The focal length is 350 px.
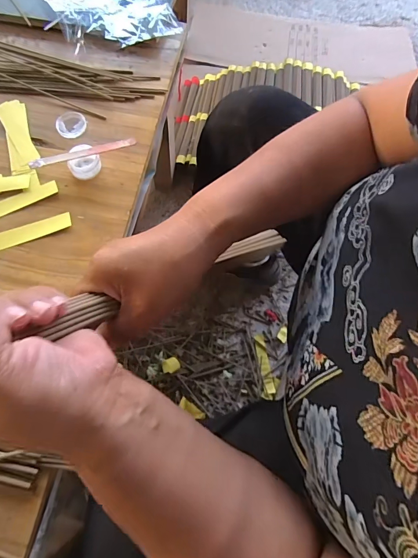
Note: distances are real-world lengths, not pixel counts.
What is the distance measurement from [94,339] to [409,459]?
0.162m

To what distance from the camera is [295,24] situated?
101.3 cm

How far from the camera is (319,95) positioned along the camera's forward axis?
82.7 centimetres

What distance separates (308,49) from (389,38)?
10.77 inches

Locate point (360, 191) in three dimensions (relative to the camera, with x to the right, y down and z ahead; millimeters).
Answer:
(106, -66, 248)

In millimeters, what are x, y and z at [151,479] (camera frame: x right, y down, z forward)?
(-32, 98, 214)

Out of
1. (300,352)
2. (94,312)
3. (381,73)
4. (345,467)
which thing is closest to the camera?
(345,467)

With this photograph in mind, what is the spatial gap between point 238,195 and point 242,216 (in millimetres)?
16

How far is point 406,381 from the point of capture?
0.181 meters

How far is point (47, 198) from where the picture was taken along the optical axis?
1.238 feet

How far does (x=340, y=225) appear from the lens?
0.251 metres

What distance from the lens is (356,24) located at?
1051mm

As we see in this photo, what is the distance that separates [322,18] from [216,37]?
39.0cm

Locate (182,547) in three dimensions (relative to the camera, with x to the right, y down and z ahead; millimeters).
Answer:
(-16, 132, 223)

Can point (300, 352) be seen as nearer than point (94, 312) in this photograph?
No

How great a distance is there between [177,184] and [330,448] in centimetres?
71.6

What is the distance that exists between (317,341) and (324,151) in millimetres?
138

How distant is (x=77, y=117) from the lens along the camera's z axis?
16.00 inches

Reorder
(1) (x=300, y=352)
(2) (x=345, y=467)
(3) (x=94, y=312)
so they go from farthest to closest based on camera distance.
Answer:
(1) (x=300, y=352) > (3) (x=94, y=312) > (2) (x=345, y=467)

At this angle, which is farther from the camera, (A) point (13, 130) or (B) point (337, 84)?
(B) point (337, 84)

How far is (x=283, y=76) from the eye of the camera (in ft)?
2.653

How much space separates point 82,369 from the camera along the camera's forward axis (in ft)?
0.651

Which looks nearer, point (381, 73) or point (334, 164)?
point (334, 164)
